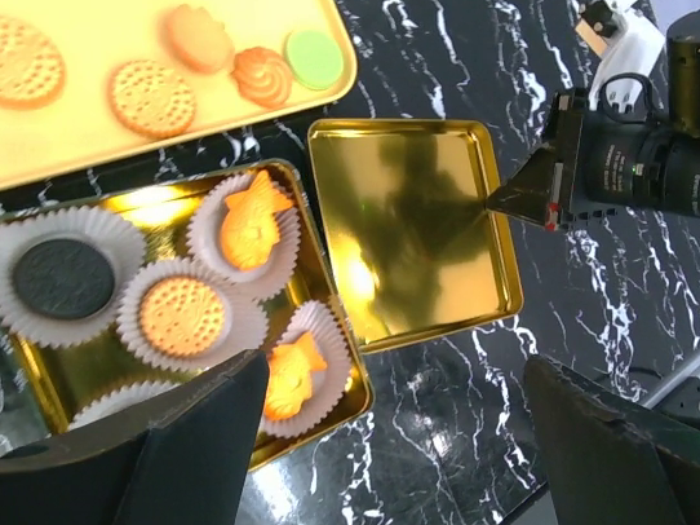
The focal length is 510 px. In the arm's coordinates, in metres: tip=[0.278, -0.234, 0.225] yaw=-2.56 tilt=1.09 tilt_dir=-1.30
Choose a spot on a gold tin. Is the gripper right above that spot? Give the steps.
Gold tin: at (424, 267)
Where the gripper would land: (230, 367)
Gap right in the picture ≈ 0.149 m
Gap up in the picture ≈ 0.085 m
Picture right, in the arm's axes = (cos(yaw), sin(yaw)) = (cos(-2.56), sin(-2.56)) = (-0.836, -0.549)
Picture up, in the arm's axes = (-sin(yaw), cos(yaw)) = (0.549, -0.836)
Move = gap right * picture right + gap up * picture up = 0.149 * (-0.836, -0.549) + 0.085 * (0.549, -0.836) = (-0.078, -0.153) m
Target = tip + move = (0.278, -0.234) + (-0.078, -0.153) = (0.200, -0.387) m
Length of the move = sqrt((-0.078)^2 + (-0.153)^2) = 0.172 m
Lined up (within 0.02 m)? 0.172 >= 0.02, so no
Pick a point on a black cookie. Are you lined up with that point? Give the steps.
Black cookie: at (62, 278)
Where the gripper would land: (230, 367)
Gap right in the picture ≈ -0.096 m
Gap up in the picture ≈ 0.047 m
Picture right, in the arm's axes = (cos(yaw), sin(yaw)) = (cos(-2.56), sin(-2.56)) = (-0.836, -0.549)
Picture up, in the arm's axes = (-sin(yaw), cos(yaw)) = (0.549, -0.836)
Move = gap right * picture right + gap up * picture up = -0.096 * (-0.836, -0.549) + 0.047 * (0.549, -0.836) = (0.106, 0.013) m
Target = tip + move = (0.278, -0.234) + (0.106, 0.013) = (0.384, -0.221) m
Length of the move = sqrt(0.106^2 + 0.013^2) = 0.107 m
Lined up (within 0.02 m)? 0.107 >= 0.02, so no
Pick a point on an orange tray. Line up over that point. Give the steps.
Orange tray: at (100, 30)
Where the gripper would land: (230, 367)
Gap right in the picture ≈ -0.092 m
Gap up in the picture ≈ 0.202 m
Picture right, in the arm's axes = (cos(yaw), sin(yaw)) = (cos(-2.56), sin(-2.56)) = (-0.836, -0.549)
Picture up, in the arm's axes = (-sin(yaw), cos(yaw)) = (0.549, -0.836)
Move = gap right * picture right + gap up * picture up = -0.092 * (-0.836, -0.549) + 0.202 * (0.549, -0.836) = (0.188, -0.118) m
Target = tip + move = (0.278, -0.234) + (0.188, -0.118) = (0.466, -0.352) m
Length of the move = sqrt(0.188^2 + (-0.118)^2) = 0.222 m
Lined up to begin with (within 0.02 m)? 0.222 >= 0.02, so no
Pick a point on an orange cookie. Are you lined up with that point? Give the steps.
Orange cookie: at (26, 65)
Where the gripper would land: (230, 367)
Gap right in the picture ≈ -0.124 m
Gap up in the picture ≈ 0.163 m
Picture right, in the arm's axes = (cos(yaw), sin(yaw)) = (cos(-2.56), sin(-2.56)) = (-0.836, -0.549)
Picture up, in the arm's axes = (-sin(yaw), cos(yaw)) = (0.549, -0.836)
Move = gap right * picture right + gap up * picture up = -0.124 * (-0.836, -0.549) + 0.163 * (0.549, -0.836) = (0.193, -0.068) m
Target = tip + move = (0.278, -0.234) + (0.193, -0.068) = (0.471, -0.302) m
Length of the move = sqrt(0.193^2 + (-0.068)^2) = 0.205 m
Lined up (within 0.02 m)? 0.205 >= 0.02, so no
